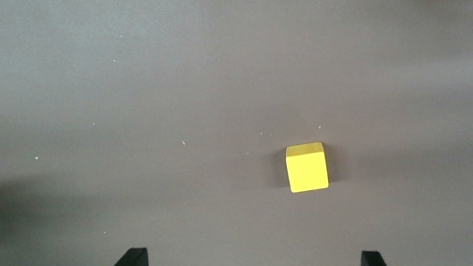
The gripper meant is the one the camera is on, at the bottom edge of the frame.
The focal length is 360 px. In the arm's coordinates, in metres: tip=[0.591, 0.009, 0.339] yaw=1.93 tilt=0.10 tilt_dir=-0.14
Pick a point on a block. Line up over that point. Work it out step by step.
Block: pixel (307, 167)
Spot straight below the gripper: (283, 121)
Offset right in the image ≈ 0.031 m
Offset up in the image ≈ -0.050 m
Image right, in the arm's axes = (cos(yaw), sin(yaw)) = (cos(1.93), sin(1.93)) = (-0.352, 0.936)
Image up, in the arm's axes = (-sin(yaw), cos(yaw)) = (-0.936, -0.352)
Move = offset right × image right + offset up × image up = 0.031 × (-0.352, 0.936) + (-0.050) × (-0.936, -0.352) = (0.036, 0.047) m
Goal = tip + move = (0.591, 0.009) + (0.036, 0.047) = (0.627, 0.056) m
Distance to move = √(0.036² + 0.047²) = 0.059 m
Lined up to begin with (within 0.02 m)? 0.059 ≥ 0.02, so no
